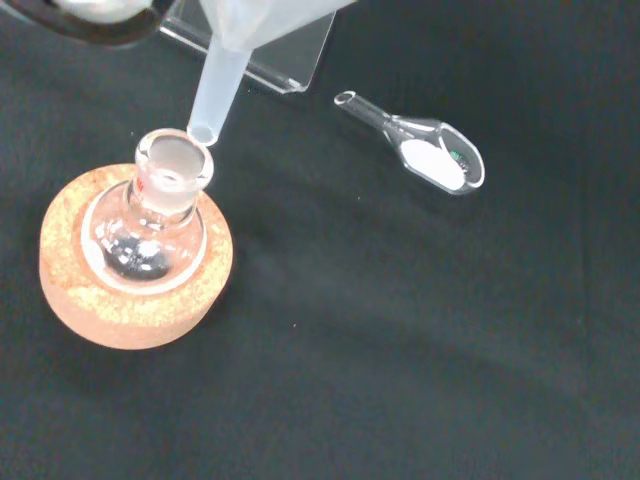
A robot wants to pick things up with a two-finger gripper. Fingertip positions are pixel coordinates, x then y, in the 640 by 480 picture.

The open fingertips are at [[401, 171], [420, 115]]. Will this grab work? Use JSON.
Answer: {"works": true}

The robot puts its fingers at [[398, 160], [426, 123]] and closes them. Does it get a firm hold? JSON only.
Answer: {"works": true}

